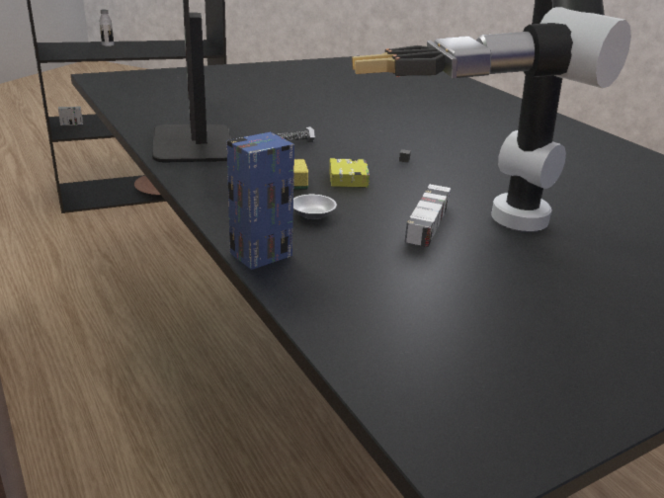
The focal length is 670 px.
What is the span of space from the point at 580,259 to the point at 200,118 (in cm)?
85.0

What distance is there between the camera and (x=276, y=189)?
1018 millimetres

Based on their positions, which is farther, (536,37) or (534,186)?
(534,186)

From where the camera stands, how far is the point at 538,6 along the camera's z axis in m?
1.047

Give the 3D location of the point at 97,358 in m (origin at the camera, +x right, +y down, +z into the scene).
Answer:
(-0.693, 0.323, 2.022)

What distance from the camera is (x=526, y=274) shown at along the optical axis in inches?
42.56

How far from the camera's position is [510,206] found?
48.53 inches

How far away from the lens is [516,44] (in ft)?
2.618

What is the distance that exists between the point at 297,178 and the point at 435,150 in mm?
414

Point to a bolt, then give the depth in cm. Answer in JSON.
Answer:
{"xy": [299, 135], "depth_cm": 156.1}

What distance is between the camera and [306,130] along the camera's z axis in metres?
1.576

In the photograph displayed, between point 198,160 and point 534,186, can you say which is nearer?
point 534,186

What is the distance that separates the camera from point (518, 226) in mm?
1212

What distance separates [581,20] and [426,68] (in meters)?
0.207

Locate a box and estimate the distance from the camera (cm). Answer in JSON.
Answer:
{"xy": [260, 199], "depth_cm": 100.6}

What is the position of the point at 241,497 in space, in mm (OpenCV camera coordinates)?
(-213, 586, 1589)

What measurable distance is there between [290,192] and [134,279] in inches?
60.22

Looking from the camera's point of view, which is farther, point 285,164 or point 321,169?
point 321,169

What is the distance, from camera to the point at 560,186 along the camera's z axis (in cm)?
142.4
